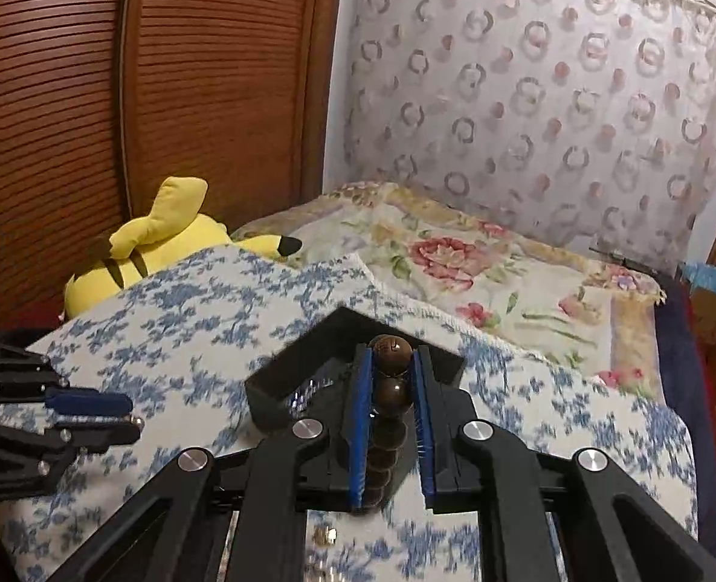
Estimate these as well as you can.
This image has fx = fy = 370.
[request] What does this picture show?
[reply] A robot gripper holds a string of brown beads over a dark open box on a flower-patterned cloth, with a bed, a curtain and a yellow plush toy behind.
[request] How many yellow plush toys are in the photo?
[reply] One
[request] Please identify which of the patterned curtain at <539, 118> and the slatted wooden wardrobe at <122, 70> is nearest the camera.
[reply] the slatted wooden wardrobe
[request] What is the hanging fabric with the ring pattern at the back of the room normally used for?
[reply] Covering a window
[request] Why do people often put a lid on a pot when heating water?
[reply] A lid traps heat, so the water boils sooner.
